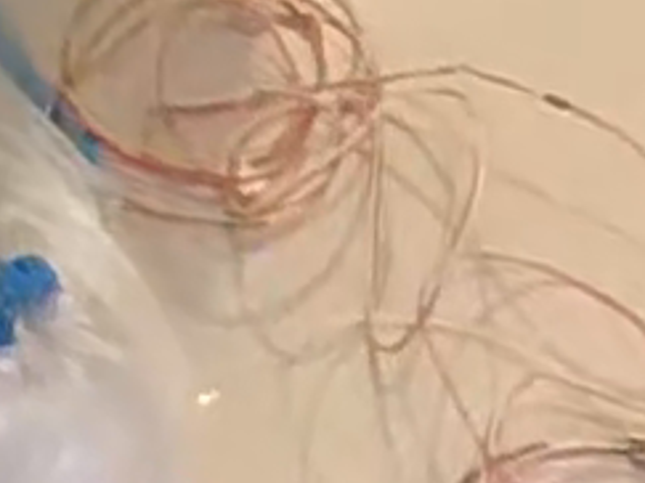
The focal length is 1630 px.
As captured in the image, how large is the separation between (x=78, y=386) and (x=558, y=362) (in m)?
0.341

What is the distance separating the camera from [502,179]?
1163 mm

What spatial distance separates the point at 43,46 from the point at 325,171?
275mm

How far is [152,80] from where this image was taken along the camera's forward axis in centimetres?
124.0

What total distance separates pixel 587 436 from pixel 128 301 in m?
0.323

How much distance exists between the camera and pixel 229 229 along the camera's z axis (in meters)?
1.219

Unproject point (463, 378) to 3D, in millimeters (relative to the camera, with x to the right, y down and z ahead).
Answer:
(96, 93, 1112)

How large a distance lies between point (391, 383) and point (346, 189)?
0.161m

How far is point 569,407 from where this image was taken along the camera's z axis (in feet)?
3.639

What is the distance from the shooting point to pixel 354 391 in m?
1.141

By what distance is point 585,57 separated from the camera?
1.324 metres

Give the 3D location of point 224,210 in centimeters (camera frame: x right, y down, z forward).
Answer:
(-7.2, -2.3, 121.8)

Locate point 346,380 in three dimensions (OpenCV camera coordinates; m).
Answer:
(0.017, 0.098, 1.146)

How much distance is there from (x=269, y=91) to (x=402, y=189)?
122 millimetres

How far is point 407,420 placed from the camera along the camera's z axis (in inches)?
44.15

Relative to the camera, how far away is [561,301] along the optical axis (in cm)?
116.3

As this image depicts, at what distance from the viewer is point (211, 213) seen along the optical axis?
121.4cm

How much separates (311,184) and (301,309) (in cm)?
10.0
